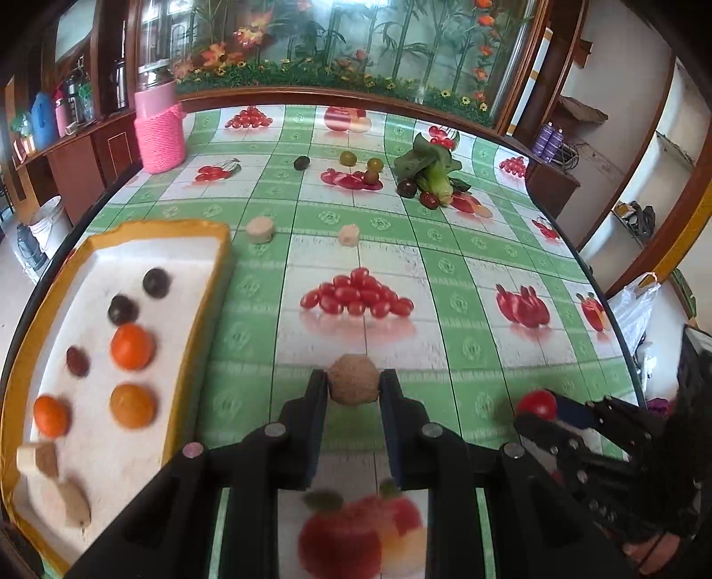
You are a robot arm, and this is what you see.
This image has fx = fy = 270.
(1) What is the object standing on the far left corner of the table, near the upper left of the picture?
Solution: It is a jar with a pink knitted covering around its lower part.
(2) Is the leafy vegetable at (434, 171) nearer than 0.5 metres to the camera or not?
Solution: Yes.
(3) Estimate depth: the spot at (411, 304).
Solution: Approximately 0.237 metres.
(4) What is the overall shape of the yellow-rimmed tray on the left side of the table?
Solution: Roughly rectangular
(5) Give me the range from the camera to the dark grape at (301, 163).
Solution: The camera is 0.343 metres from the dark grape at (301, 163).
(6) Hey, which is nearer the camera, the pink knitted jar at (159, 133) or the spot at (216, 361)?
Solution: The nearer one is the spot at (216, 361).
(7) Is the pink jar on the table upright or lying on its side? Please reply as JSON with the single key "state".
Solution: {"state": "upright"}
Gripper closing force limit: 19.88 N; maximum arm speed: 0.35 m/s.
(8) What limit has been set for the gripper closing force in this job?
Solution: 19.88 N
